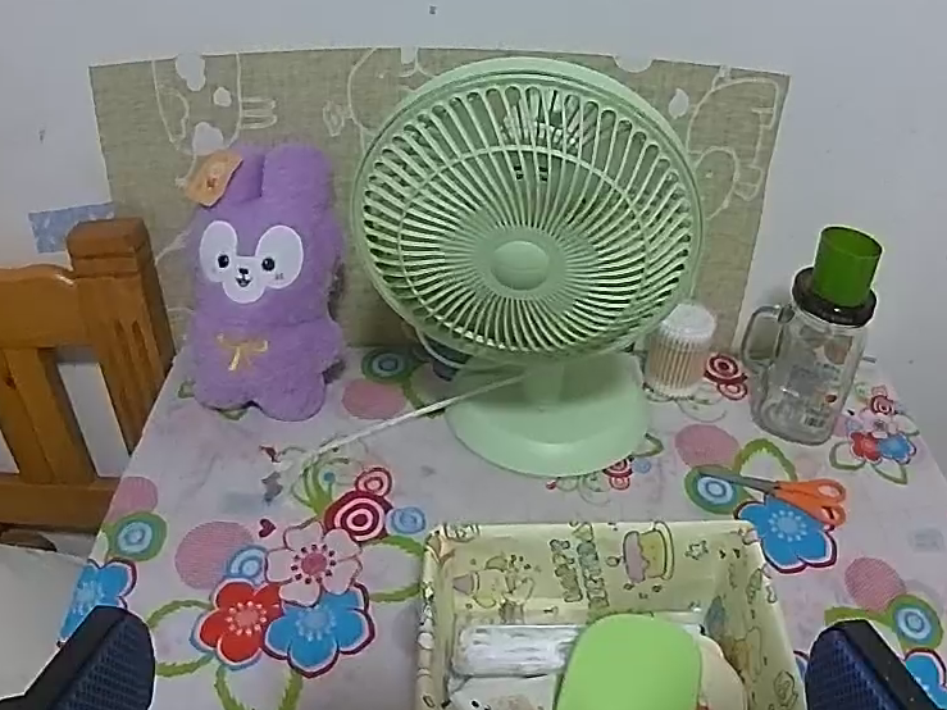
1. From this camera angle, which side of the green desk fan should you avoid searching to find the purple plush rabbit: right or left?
right
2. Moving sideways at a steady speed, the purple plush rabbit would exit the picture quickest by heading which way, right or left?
left
